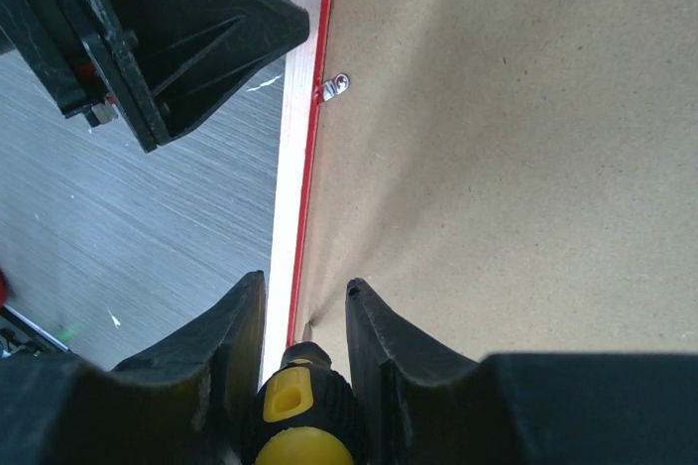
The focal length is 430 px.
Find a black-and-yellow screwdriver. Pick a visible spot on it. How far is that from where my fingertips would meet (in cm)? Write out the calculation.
Where the fingertips would meet: at (305, 284), depth ≈ 14.9 cm
Black-and-yellow screwdriver: at (302, 425), depth ≈ 8.1 cm
Forward = object depth − fingertip depth = 8.1 − 14.9 = -6.8 cm
Right of the fingertips ≈ 0.1 cm
Down from the fingertips ≈ 1.9 cm
Straight-line distance = √(forward² + right² + down²) = √((-6.8)² + 0.1² + 1.9²) = 7.1 cm
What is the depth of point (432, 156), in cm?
20.0
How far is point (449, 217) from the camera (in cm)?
20.9
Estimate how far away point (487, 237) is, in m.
0.204
